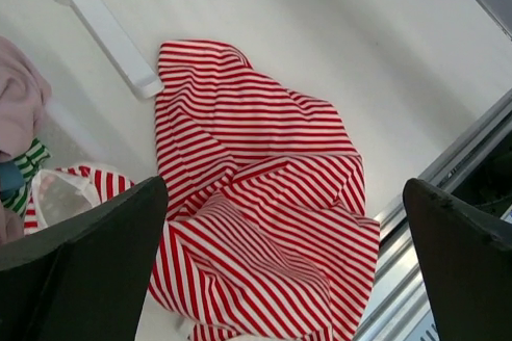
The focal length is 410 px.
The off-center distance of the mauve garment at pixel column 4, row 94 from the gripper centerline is 23.7 centimeters to the left.
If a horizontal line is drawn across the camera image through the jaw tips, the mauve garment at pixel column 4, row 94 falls above it.
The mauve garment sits 33.0 centimeters from the camera.
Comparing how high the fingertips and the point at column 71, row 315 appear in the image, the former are higher.
